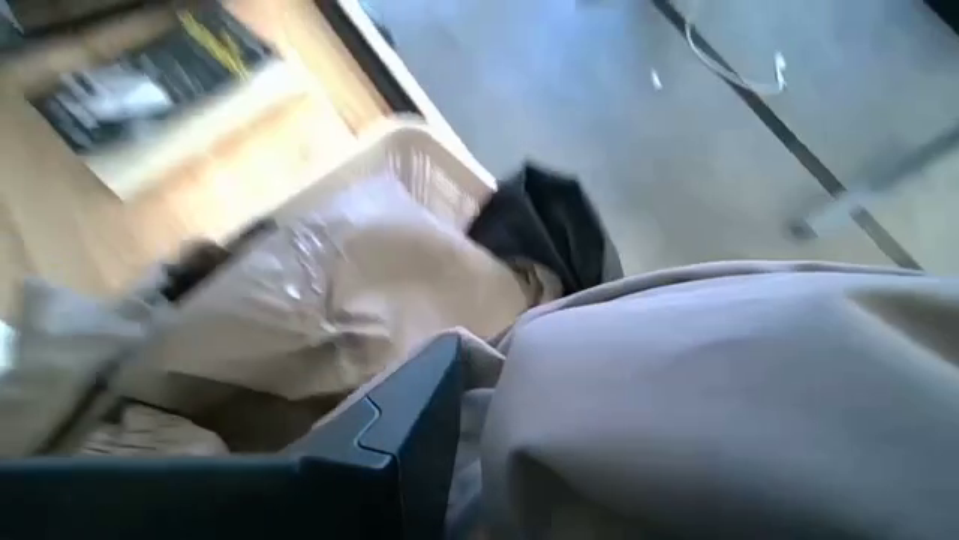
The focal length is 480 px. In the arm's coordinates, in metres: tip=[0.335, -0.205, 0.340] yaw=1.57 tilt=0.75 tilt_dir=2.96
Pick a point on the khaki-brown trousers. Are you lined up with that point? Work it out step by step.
Khaki-brown trousers: pixel (719, 392)
Going straight down, the gripper lands at: (429, 435)
Error right in the picture ~ 0.020 m
Error up in the picture ~ -0.013 m (as if seen from straight overhead; perspective puts the point's pixel above the landing spot)
Picture right, in the arm's axes = (cos(yaw), sin(yaw)) = (cos(1.57), sin(1.57)) = (0.001, 1.000)
Picture up, in the arm's axes = (-sin(yaw), cos(yaw)) = (-1.000, 0.001)
Move = error right * picture right + error up * picture up = 0.020 * (0.001, 1.000) + (-0.013) * (-1.000, 0.001) = (0.013, 0.020) m
Target = tip + move = (0.335, -0.205) + (0.013, 0.020) = (0.348, -0.185) m
Distance to move = sqrt(0.013**2 + 0.020**2) = 0.024 m
Lined up (within 0.02 m)? 0.024 >= 0.02, so no
